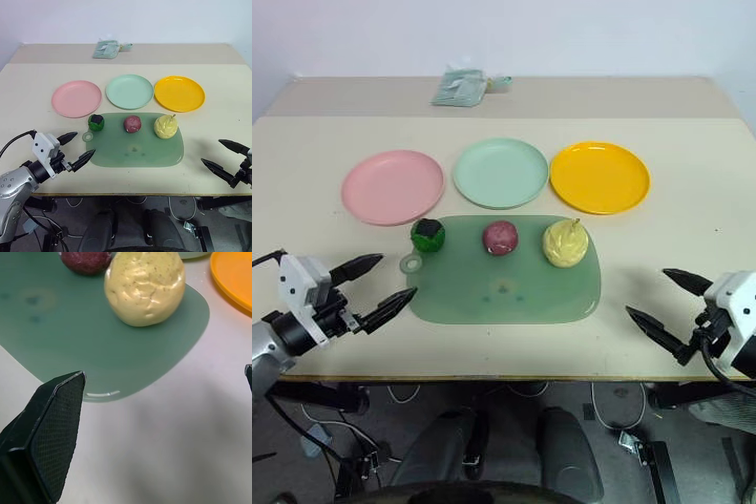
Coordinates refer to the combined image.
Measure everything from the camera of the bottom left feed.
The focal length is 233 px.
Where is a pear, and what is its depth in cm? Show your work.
Position in the image: (144, 280)
Opposite edges: (109, 302), (180, 258)
Size in pixels = sqrt((180 - 109)^2 + (302 - 258)^2) = 84 px
Physical size ≈ 7.1 cm
Depth = focal length * physical size / size in pixels = 233 * 7.1 / 84 = 19.7 cm
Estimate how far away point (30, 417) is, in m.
0.062
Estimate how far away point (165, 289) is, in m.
0.189
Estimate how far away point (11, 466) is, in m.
0.054
